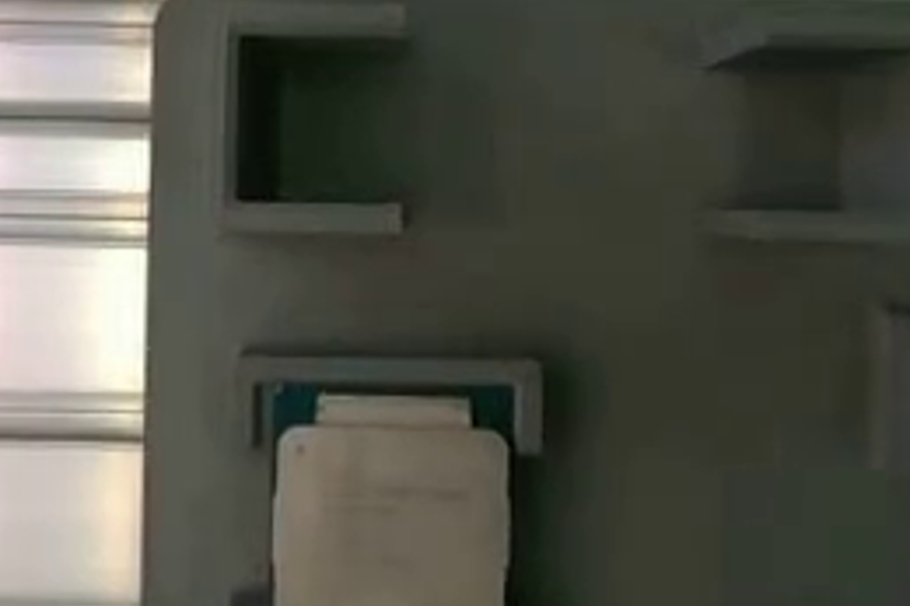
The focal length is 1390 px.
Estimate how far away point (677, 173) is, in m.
0.27
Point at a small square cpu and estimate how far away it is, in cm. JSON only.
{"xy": [393, 450], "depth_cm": 25.3}
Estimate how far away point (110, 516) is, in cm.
27.2
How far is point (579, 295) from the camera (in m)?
0.27
